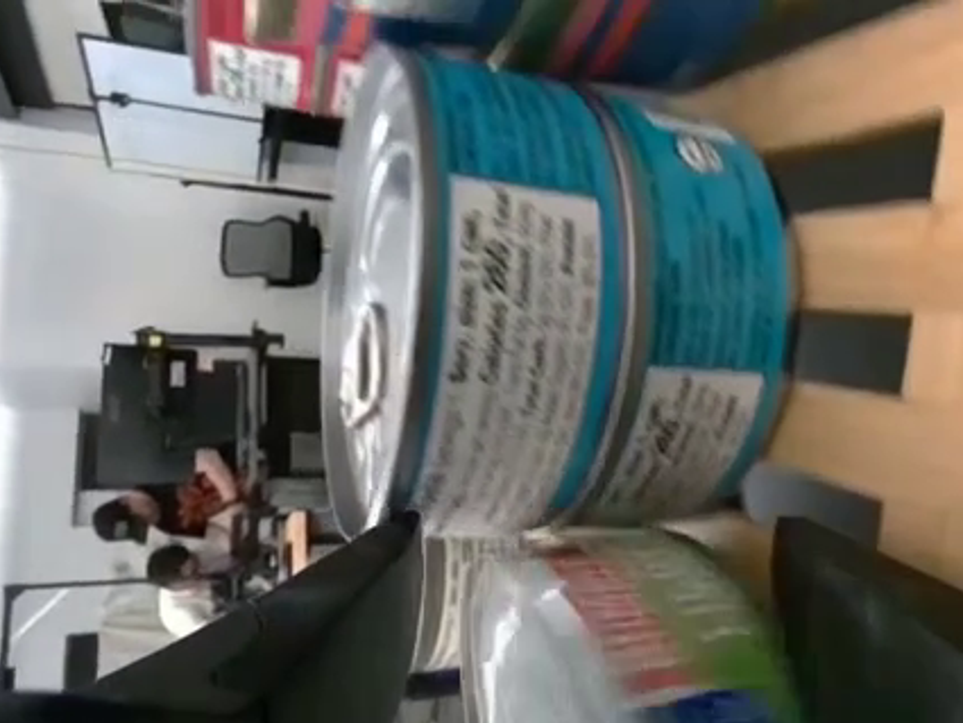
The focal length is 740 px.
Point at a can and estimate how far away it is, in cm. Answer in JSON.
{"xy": [560, 291], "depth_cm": 10.5}
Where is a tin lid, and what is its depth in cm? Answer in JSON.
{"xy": [379, 248], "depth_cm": 12.6}
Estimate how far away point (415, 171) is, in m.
0.10
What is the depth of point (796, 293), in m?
0.12
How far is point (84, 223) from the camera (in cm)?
366.8
